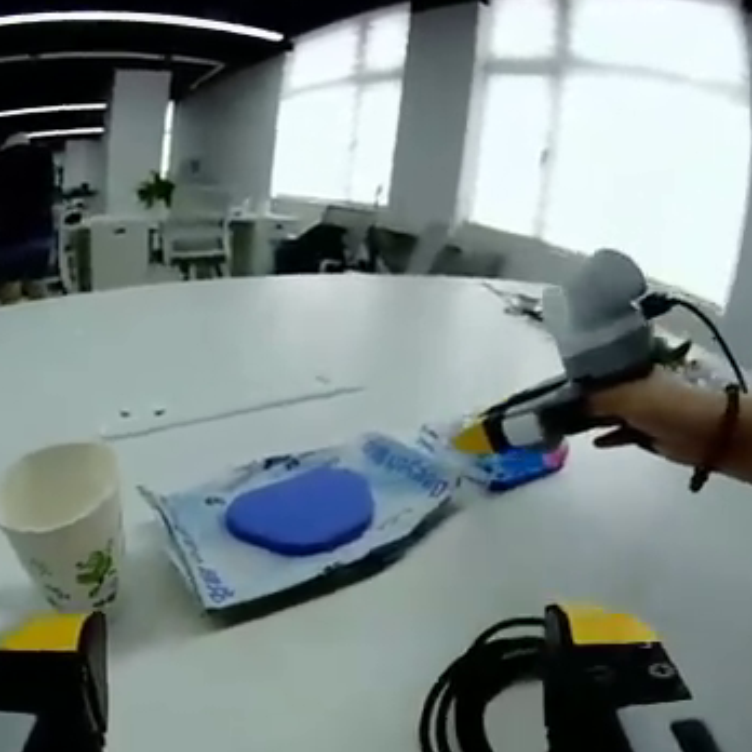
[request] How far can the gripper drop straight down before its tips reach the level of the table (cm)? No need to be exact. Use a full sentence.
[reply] To bring its tips level with the table, the hand must descend 11 cm.
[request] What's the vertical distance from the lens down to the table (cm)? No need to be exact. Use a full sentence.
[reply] The lens's height over the table is 21 cm.
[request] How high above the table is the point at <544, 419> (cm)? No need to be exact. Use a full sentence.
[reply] Measured up from the table, the point at <544, 419> is at 9 cm.
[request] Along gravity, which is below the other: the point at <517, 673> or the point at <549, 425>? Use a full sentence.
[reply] The one that's lower is the point at <517, 673>.
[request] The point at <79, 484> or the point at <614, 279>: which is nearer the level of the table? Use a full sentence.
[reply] The one that's lower is the point at <79, 484>.
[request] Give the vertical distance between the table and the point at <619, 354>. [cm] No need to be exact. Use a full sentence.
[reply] The point at <619, 354> is 15 cm above the table.
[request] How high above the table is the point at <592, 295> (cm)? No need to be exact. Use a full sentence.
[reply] Measured up from the table, the point at <592, 295> is at 18 cm.
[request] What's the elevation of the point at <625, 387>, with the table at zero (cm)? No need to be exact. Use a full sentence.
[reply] Relative to the table, the height of the point at <625, 387> is 13 cm.
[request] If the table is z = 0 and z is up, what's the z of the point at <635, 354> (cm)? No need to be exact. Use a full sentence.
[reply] Measured up from the table, the point at <635, 354> is at 16 cm.
